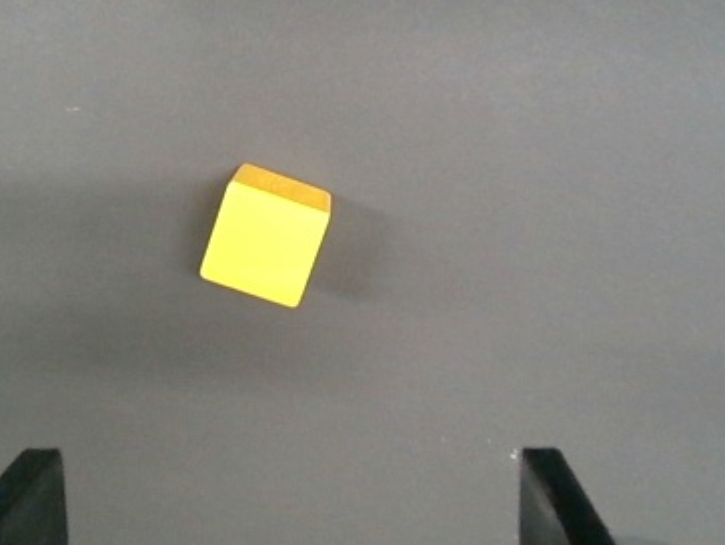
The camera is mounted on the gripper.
The spot at (529, 275) — depth?
Answer: About 42.8 centimetres.
what is distance of the spot at (69, 91) to the camera
Answer: About 38.9 centimetres.
What's the camera depth reading for the spot at (401, 331)?
Answer: About 43.5 centimetres.
